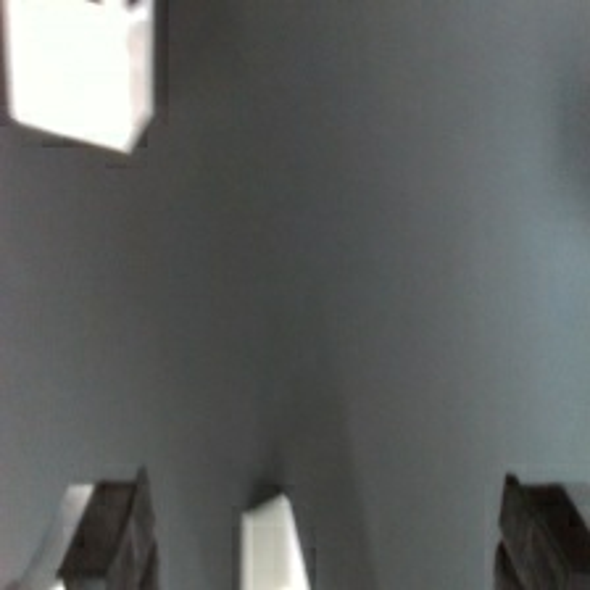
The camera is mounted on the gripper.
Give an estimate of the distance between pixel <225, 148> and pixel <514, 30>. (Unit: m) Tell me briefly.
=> Approximately 0.107 m.
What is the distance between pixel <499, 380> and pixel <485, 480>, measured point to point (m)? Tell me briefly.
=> Estimated: 0.030 m.
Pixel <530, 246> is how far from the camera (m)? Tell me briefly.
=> The camera is 0.169 m from pixel <530, 246>.
